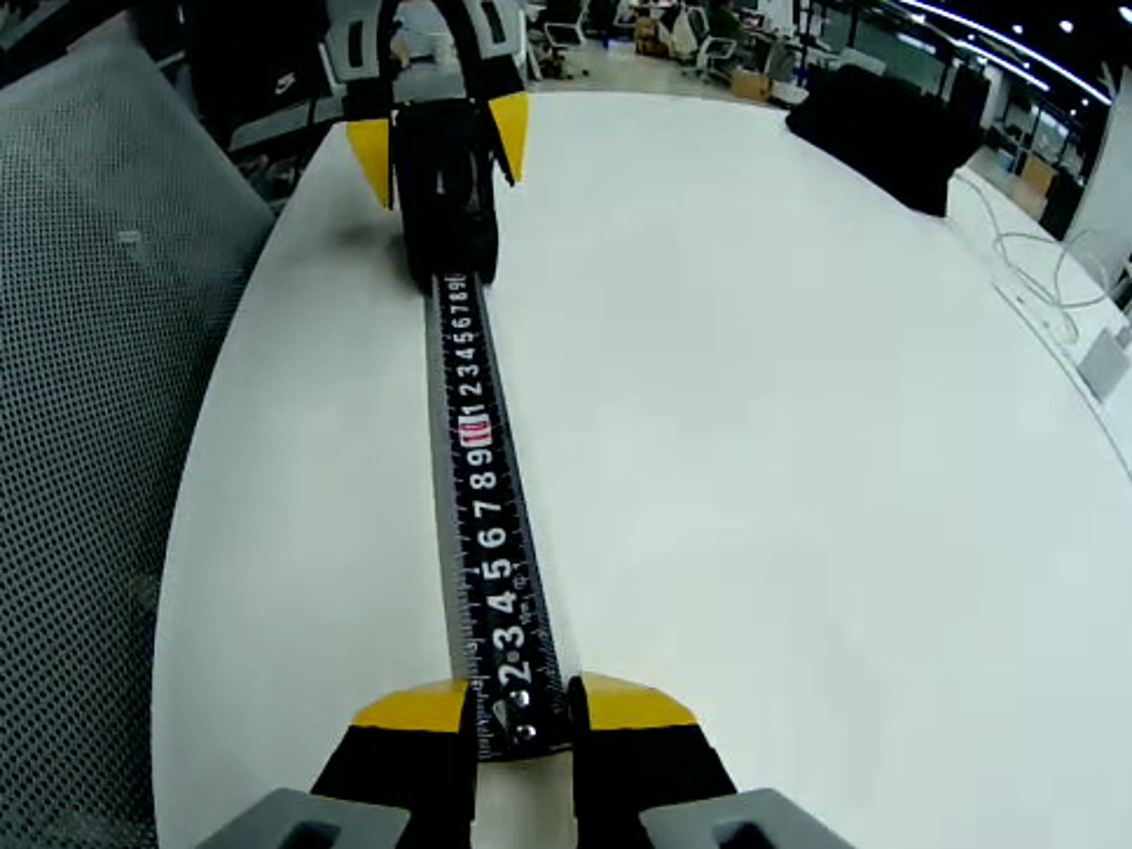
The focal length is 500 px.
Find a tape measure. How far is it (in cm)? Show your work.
Location: (487, 557)
Edges: (443, 524), (526, 508)
Size in pixels = √((526 − 443)² + (524 − 508)²) = 85 px
Real size ≈ 2.5 cm
Distance = focal length × real size ÷ size in pixels = 500 × 2.5 ÷ 85 = 14.7 cm
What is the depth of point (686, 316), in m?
0.22
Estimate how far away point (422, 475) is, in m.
0.17
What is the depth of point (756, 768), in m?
0.11
